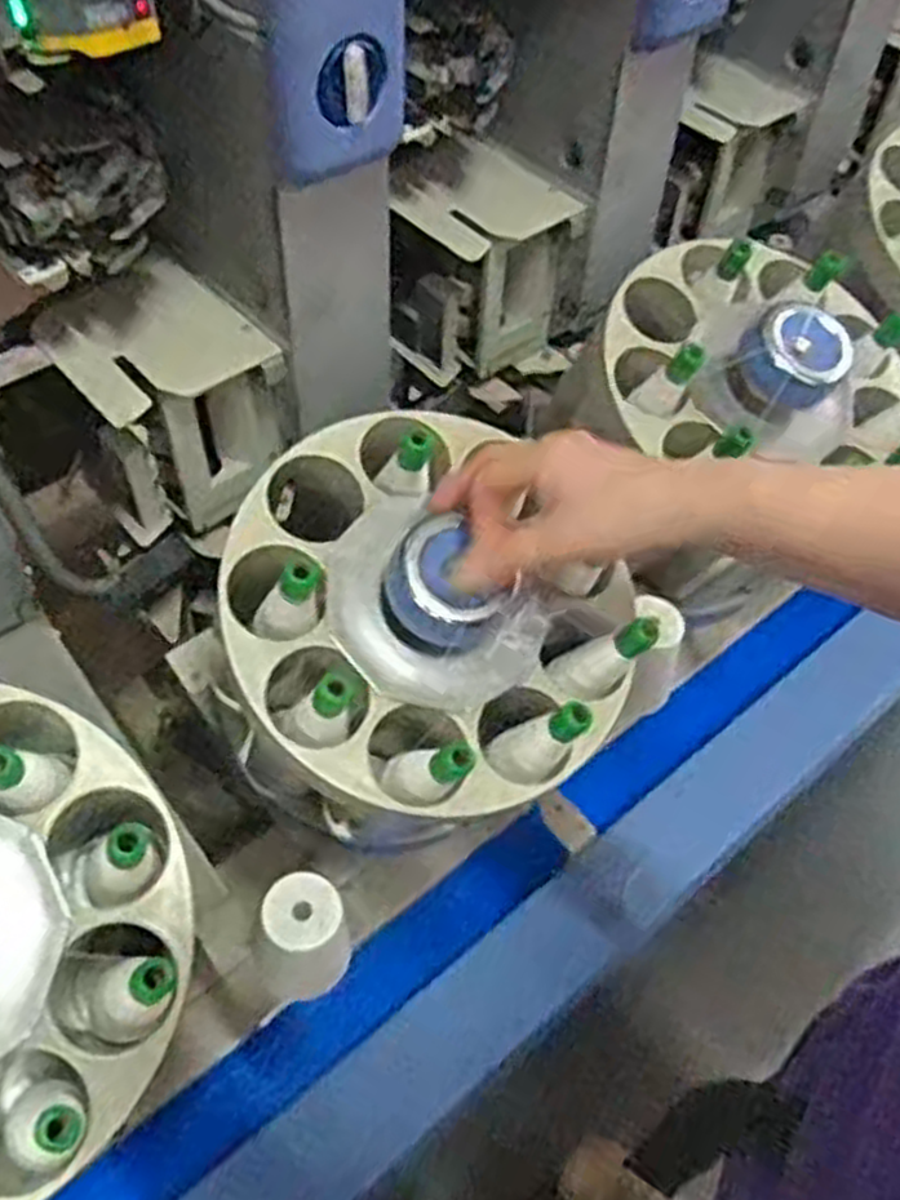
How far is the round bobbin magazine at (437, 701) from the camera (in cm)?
57.4
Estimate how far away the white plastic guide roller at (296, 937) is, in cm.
59.0
